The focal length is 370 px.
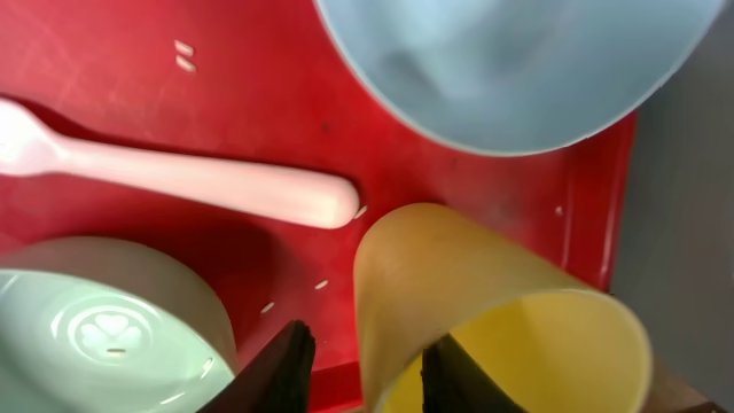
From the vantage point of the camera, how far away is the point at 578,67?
124 mm

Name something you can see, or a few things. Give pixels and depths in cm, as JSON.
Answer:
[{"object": "spoon", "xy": [207, 184], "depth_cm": 13.6}]

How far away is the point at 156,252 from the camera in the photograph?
0.14 m

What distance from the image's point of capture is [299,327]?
0.283ft

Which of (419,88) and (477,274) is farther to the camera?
(419,88)

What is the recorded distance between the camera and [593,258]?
18.1 centimetres

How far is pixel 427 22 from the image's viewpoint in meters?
0.13

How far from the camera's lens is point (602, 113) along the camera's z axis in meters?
0.11

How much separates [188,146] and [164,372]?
0.10 meters

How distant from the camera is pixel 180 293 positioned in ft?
0.40

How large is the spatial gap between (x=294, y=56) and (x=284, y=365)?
0.333 feet

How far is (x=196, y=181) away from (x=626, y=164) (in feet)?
0.58

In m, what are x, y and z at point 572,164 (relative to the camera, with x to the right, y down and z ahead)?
(0.092, -0.019, 0.165)

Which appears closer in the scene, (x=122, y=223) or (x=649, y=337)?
(x=122, y=223)

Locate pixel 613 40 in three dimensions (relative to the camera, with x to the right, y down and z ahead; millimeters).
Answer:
(79, -54, 119)

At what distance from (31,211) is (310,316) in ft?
0.37

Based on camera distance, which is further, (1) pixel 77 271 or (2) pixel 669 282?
(2) pixel 669 282

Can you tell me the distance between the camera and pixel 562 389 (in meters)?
0.12
